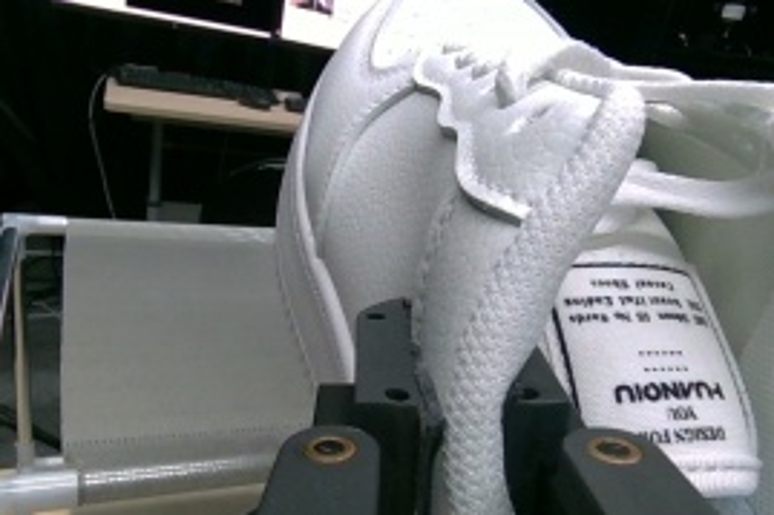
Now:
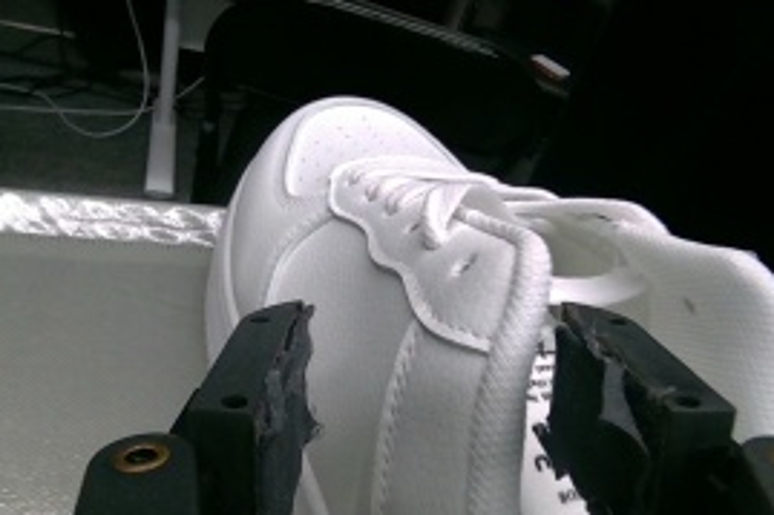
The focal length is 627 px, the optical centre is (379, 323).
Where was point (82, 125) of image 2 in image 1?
hidden
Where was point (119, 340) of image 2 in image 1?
[234, 269]
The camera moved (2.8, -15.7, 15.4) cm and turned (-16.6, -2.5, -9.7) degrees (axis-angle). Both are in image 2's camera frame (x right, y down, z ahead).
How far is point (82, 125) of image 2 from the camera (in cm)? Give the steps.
Same point in image 1: hidden, so can't triangulate
Depth ~ 168.3 cm
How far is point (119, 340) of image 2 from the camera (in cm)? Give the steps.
Same point in image 1: (234, 269)
Lens distortion: small
With the camera's turn undone = (234, 269) rotated by (16.6, 2.5, 9.7) degrees = (281, 54)
Parallax in y = 54 - 340 = -286 px
Pixels from centre = 54 - 323 = -269 px
Depth = (focal length * move down - pixels from centre * move ahead) / parallax = (627 * (-15.7) - (-269) * 15.4) / (-286) = (-9843.9 - (-4142.6)) / (-286) = -5701.3 / (-286) = 19.9 cm
